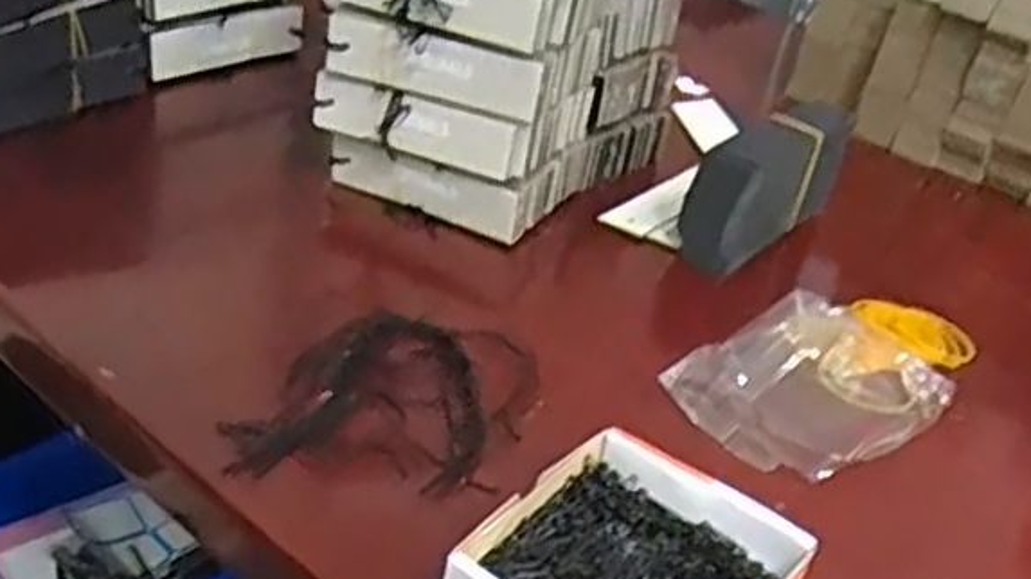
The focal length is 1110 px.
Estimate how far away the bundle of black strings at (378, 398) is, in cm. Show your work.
Endpoints: (216, 424), (488, 447)
Real size ~ 12.8 cm
Apparent size = sqrt((488 - 216)**2 + (447 - 424)**2) = 273 px
Distance = focal length * real size / apparent size = 1110 * 12.8 / 273 = 52.0 cm
